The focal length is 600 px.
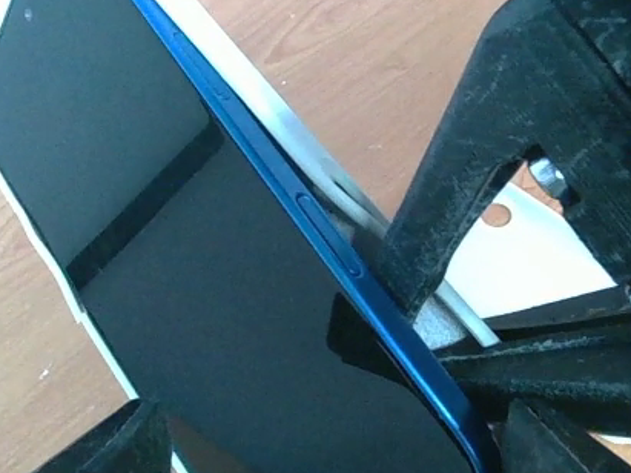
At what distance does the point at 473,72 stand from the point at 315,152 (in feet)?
0.147

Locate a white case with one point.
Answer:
(72, 297)

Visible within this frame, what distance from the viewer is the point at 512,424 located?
8.7 cm

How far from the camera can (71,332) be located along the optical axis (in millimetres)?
330

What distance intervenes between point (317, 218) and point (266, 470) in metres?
0.056

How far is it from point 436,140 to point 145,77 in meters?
0.066

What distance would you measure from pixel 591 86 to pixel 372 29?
0.371 meters

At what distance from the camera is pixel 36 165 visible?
0.499 feet

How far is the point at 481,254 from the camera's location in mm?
313

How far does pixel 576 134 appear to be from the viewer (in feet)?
0.234

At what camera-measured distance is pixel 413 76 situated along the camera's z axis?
0.388 meters

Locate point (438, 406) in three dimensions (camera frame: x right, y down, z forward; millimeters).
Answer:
(20, 27, 96)

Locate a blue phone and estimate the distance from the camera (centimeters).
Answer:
(195, 263), 12.4 centimeters

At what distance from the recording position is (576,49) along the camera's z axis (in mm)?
68

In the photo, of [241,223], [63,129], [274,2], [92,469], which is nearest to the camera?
[92,469]

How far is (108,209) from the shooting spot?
5.47 inches

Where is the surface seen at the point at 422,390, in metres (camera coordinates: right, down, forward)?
(0.017, 0.025, 0.097)

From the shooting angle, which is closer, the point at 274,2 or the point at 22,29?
the point at 22,29
